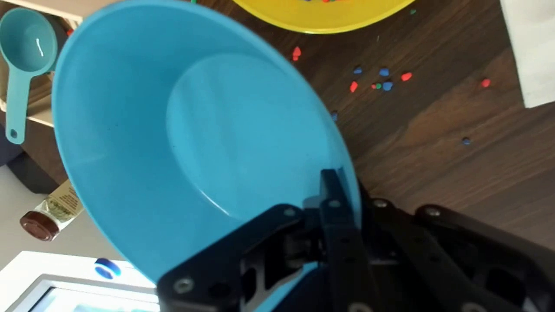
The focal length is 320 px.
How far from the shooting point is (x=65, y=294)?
4.040 feet

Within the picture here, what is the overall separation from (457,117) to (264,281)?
24.6 cm

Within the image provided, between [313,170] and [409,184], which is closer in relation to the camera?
[313,170]

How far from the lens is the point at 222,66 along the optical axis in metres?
0.185

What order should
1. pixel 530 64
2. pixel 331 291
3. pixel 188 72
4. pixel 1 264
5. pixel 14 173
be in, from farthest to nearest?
pixel 14 173 → pixel 1 264 → pixel 530 64 → pixel 188 72 → pixel 331 291

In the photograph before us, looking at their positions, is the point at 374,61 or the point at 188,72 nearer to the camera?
the point at 188,72

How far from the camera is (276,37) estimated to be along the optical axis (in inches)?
11.00

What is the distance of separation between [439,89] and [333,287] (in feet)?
0.808

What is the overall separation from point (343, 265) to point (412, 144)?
0.252 meters

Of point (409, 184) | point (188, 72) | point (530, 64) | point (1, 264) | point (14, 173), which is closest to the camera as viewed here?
point (188, 72)

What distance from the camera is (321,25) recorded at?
20.0 centimetres

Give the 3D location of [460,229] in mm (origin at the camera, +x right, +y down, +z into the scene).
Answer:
(62, 25, 110)

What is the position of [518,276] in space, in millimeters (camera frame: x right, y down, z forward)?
(72, 36, 96)

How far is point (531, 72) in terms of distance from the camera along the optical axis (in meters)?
0.243

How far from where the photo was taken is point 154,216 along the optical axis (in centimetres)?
22.0

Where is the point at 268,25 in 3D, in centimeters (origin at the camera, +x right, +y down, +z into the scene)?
(-1.0, -11.4, 27.6)

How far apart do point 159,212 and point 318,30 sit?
0.533 feet

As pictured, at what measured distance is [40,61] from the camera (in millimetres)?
325

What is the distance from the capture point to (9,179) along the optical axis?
1506mm

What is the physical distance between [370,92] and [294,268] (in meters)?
0.208

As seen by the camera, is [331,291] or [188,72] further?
[188,72]

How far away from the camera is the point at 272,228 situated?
109 millimetres

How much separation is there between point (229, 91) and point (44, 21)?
24.2 centimetres
